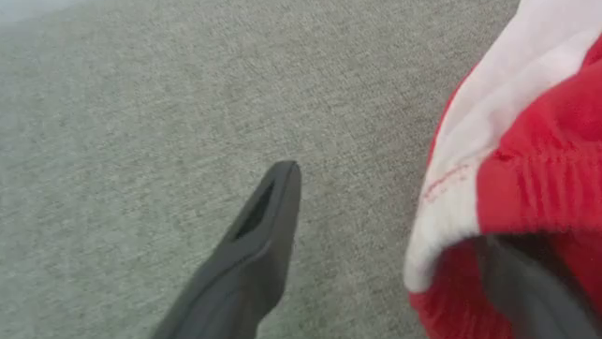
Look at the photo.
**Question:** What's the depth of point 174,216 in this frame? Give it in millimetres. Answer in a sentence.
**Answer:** The distance between the lens and point 174,216 is 147 mm.

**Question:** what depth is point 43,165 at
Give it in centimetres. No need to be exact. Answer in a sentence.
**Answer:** Point 43,165 has a depth from the camera of 18 cm.

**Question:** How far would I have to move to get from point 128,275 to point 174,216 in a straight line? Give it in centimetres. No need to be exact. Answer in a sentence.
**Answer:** The actual distance between point 128,275 and point 174,216 is close to 2 cm.

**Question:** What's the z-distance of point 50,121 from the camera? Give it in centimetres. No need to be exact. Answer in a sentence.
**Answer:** Along the camera's viewing axis, point 50,121 is 19 cm out.

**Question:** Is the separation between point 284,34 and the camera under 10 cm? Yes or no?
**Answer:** No.

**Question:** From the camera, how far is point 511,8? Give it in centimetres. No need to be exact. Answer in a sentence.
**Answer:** Relative to the camera, point 511,8 sits at a depth of 15 cm.

